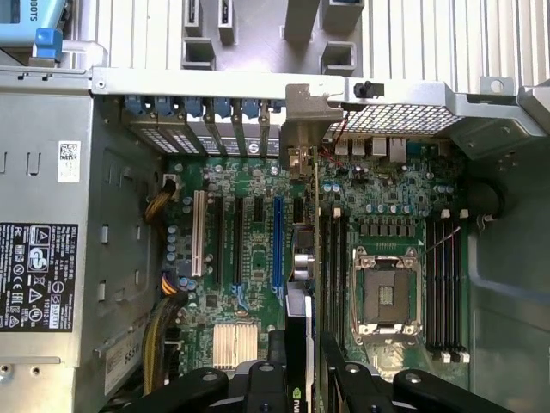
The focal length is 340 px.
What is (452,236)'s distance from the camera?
362mm

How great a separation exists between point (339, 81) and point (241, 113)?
0.075m

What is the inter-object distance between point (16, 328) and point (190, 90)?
0.572ft

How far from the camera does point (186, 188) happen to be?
35.6cm

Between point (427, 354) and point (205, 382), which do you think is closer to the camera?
point (205, 382)

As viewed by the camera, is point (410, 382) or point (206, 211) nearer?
point (410, 382)

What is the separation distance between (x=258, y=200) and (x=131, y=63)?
221 mm

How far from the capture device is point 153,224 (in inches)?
12.91

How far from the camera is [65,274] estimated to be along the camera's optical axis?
201 mm

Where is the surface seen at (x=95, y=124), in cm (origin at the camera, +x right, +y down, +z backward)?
(-11.3, -5.5, -21.2)

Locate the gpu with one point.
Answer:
(315, 257)

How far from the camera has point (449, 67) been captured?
40.7 centimetres

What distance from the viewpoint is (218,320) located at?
34.7 cm

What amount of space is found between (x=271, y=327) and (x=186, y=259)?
11.1 centimetres

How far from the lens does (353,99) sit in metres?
0.215

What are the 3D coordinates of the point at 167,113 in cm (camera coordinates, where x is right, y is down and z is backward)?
(-7.7, -7.0, -24.1)

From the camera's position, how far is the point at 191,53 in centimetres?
35.5
